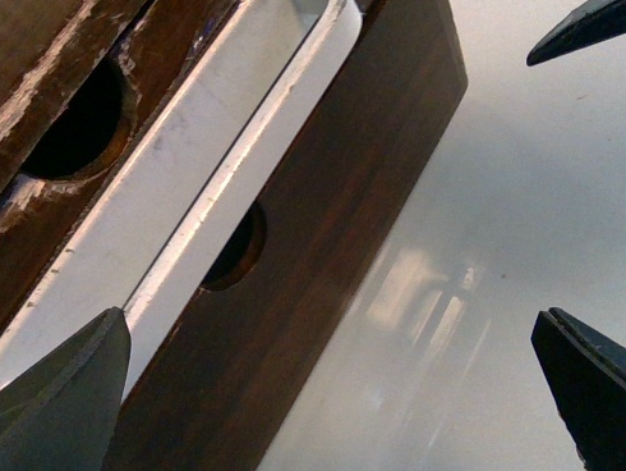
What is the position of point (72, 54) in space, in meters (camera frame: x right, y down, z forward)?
(-0.062, -0.046, 0.125)

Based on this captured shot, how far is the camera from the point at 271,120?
0.142m

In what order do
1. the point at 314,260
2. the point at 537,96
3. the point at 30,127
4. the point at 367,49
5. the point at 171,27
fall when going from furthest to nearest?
the point at 537,96 > the point at 314,260 > the point at 367,49 > the point at 171,27 > the point at 30,127

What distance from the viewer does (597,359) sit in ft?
0.284

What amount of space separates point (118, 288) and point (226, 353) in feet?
0.246

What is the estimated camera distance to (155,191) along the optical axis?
0.493ft

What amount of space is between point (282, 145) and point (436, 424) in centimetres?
16.9

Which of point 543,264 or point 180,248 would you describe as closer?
point 180,248

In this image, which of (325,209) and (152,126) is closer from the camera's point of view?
(152,126)

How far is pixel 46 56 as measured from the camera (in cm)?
12.3

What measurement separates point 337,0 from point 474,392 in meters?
0.189

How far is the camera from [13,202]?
4.99 inches

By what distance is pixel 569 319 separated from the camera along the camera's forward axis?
9.7cm

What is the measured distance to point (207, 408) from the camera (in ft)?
0.702

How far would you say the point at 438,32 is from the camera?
0.263 meters

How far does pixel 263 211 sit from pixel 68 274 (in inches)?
3.18

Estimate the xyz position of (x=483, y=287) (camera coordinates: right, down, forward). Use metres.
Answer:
(0.088, 0.027, 0.271)

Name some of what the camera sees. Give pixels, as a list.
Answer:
- half-round notch [74, 122]
- long white handle [208, 168]
